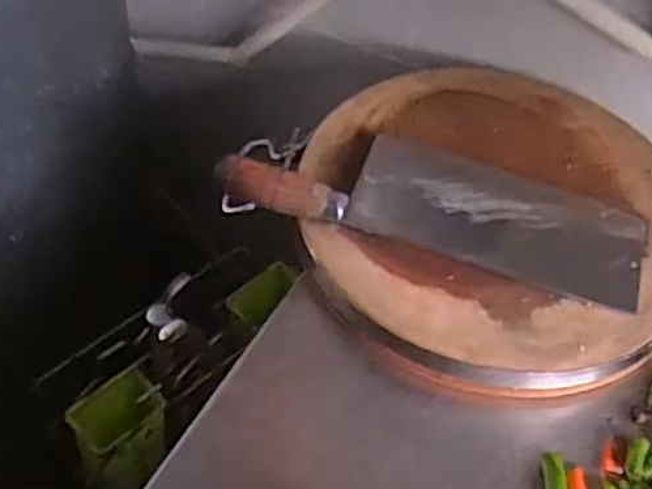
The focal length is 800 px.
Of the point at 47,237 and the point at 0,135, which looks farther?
the point at 47,237

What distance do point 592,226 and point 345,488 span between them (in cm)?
29.7

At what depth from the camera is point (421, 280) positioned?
605mm

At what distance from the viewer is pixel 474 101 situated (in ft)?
2.399

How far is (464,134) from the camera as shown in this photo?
73.0cm

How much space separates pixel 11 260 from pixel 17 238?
0.107 feet

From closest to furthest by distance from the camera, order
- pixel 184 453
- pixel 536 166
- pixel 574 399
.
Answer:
1. pixel 184 453
2. pixel 574 399
3. pixel 536 166

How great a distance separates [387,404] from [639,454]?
7.01 inches

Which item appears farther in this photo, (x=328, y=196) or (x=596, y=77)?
(x=596, y=77)

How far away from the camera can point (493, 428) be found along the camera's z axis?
1.840 ft

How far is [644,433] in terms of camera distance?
1.868 ft

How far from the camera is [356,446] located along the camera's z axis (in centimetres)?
55.8

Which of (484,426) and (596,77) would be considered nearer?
(484,426)

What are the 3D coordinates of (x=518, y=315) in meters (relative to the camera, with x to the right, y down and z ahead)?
(0.143, 0.053, 0.591)

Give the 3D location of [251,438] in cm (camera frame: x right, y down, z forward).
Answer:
(-5.2, 13.4, 55.0)

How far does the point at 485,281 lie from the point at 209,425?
0.765 ft

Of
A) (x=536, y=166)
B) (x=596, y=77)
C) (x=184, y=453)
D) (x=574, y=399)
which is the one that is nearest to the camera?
(x=184, y=453)

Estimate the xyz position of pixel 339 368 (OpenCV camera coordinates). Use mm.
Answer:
(10, 92, 590)

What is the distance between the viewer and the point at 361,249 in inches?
24.43

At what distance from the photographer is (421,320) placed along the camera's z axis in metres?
0.572

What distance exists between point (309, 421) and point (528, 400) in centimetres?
16.2

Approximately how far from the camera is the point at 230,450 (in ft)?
1.778

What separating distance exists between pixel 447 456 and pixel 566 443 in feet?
0.284
